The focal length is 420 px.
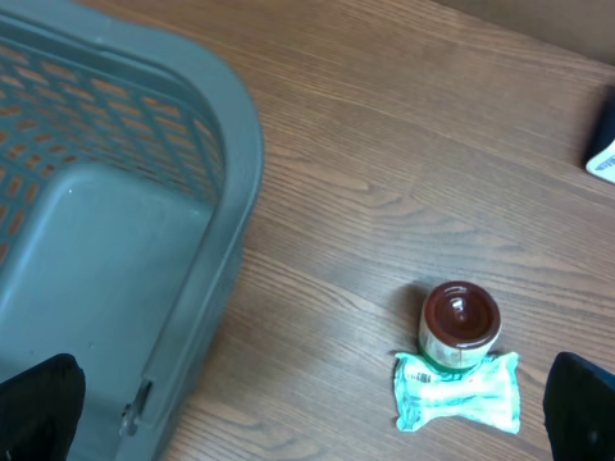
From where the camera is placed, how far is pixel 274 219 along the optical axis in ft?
1.551

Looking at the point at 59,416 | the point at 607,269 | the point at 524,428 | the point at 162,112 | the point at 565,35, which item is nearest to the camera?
the point at 59,416

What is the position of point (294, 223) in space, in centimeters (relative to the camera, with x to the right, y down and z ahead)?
(-1.5, -0.8, 47.2)

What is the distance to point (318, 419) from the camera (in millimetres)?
434

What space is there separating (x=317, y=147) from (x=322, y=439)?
320 millimetres

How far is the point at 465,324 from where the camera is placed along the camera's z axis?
0.363 metres

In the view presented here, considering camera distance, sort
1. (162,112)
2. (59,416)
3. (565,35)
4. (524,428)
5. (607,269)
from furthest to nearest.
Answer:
1. (565,35)
2. (607,269)
3. (524,428)
4. (162,112)
5. (59,416)

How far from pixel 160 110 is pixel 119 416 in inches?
12.66

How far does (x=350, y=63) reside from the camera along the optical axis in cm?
50.8

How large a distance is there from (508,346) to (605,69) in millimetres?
356

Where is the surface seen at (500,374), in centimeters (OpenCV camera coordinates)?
(19.1, 14.3, 41.4)

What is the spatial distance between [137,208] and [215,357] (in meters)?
0.183

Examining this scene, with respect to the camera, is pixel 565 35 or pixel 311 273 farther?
pixel 565 35

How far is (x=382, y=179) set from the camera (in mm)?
481

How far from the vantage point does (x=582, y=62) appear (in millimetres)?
507

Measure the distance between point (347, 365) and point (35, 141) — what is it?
0.383m

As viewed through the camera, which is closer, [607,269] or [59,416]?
[59,416]

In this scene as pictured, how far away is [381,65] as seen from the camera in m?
0.507

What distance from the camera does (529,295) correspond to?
1.501ft

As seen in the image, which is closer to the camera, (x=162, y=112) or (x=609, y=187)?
(x=162, y=112)

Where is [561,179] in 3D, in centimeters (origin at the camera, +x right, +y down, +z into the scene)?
(29.3, -5.8, 48.1)

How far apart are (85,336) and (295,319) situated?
22.0cm

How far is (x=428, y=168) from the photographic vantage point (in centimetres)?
48.3
